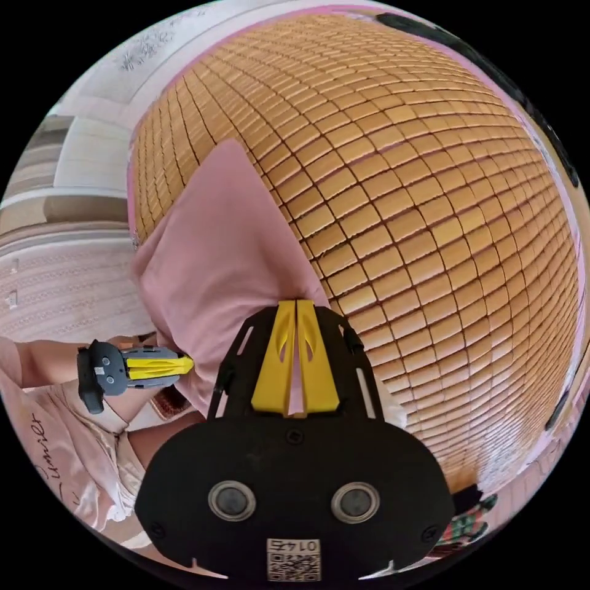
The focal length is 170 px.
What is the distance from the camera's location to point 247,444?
4.0cm

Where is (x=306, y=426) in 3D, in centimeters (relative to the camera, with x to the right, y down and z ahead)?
(0.3, 4.0, 4.6)

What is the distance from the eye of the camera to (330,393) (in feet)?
0.204

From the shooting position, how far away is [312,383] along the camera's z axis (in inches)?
2.60

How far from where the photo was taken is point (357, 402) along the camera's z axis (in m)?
0.058

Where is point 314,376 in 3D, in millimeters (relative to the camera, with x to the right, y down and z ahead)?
(8, 33, 69)

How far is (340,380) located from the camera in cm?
6.7

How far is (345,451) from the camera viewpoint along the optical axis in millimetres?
38

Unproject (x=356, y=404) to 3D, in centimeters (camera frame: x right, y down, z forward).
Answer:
(2.3, 4.0, 5.7)

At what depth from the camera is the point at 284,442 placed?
0.136 ft

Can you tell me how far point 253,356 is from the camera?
0.077 meters

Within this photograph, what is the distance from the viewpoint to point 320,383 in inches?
2.60
